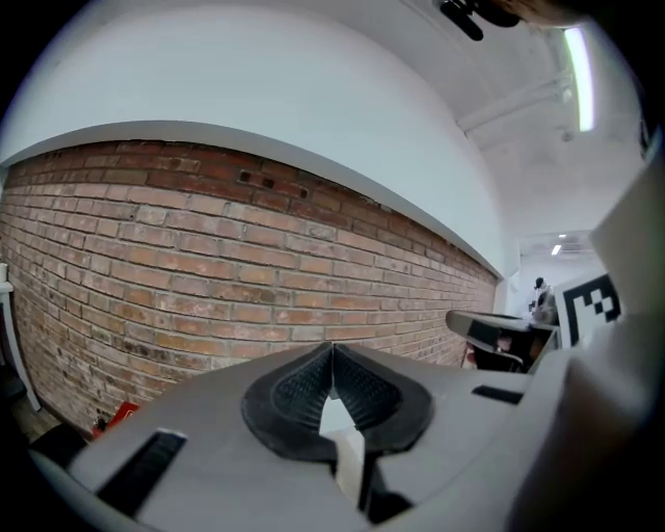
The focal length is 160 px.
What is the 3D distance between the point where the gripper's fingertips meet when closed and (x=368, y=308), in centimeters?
53.9

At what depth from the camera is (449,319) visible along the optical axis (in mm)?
143

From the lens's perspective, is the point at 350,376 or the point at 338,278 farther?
the point at 338,278

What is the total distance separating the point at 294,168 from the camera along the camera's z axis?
1.589 ft

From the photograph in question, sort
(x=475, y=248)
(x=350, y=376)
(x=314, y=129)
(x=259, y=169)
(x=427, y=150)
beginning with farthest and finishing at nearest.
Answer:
(x=475, y=248) → (x=427, y=150) → (x=259, y=169) → (x=314, y=129) → (x=350, y=376)

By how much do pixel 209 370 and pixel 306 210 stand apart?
1.993ft

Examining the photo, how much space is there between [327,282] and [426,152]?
759mm

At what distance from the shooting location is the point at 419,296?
0.777m

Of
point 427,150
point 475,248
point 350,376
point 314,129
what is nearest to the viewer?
point 350,376

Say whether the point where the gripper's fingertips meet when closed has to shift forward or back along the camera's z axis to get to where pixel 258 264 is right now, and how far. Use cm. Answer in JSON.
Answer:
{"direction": "forward", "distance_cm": 33.0}

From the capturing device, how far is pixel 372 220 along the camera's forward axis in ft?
2.068

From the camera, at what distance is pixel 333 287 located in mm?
548

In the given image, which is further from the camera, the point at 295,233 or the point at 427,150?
the point at 427,150

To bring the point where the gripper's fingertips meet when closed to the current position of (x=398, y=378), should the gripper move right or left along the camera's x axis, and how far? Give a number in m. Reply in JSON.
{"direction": "right", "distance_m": 0.022}

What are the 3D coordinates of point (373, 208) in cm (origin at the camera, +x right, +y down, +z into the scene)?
(17.3, -24.7, 63.5)

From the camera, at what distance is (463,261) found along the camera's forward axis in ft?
3.549

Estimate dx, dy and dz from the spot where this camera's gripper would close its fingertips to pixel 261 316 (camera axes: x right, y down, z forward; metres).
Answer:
(-0.225, 0.099, 0.330)

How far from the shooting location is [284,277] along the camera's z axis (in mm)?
474

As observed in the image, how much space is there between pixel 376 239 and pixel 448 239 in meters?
0.552

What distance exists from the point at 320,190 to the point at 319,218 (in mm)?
107

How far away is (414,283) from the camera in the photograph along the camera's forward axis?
754 mm

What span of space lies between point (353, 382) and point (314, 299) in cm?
44.4

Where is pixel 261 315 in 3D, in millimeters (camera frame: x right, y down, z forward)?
(-217, 150, 440)

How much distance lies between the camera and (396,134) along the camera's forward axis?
1.646ft

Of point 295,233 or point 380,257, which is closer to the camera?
point 295,233

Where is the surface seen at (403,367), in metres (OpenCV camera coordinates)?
(0.037, 0.053, 0.069)

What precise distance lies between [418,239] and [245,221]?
0.796m
